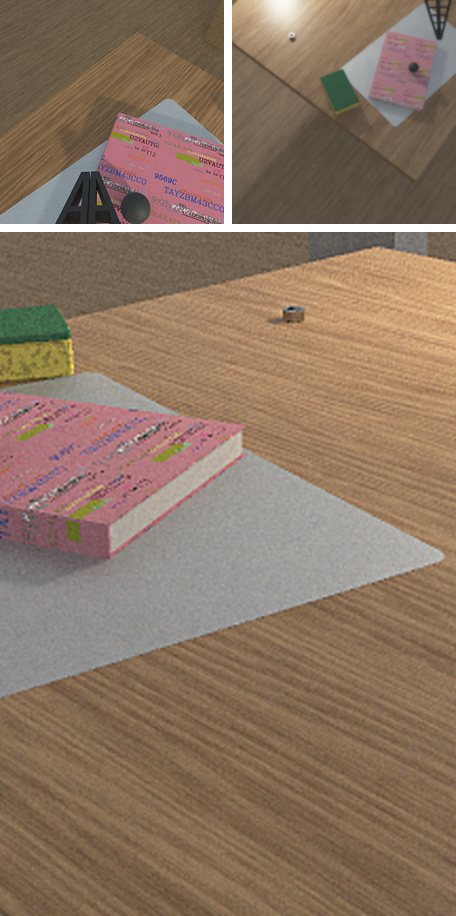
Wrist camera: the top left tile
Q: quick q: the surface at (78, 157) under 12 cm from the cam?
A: no
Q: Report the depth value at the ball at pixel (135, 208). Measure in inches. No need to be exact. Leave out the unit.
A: 9
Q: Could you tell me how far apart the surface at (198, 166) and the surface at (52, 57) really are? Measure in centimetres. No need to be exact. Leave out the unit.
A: 125
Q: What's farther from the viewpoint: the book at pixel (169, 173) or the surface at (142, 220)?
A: book at pixel (169, 173)
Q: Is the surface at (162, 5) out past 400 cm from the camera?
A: no
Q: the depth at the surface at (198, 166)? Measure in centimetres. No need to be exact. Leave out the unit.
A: 28
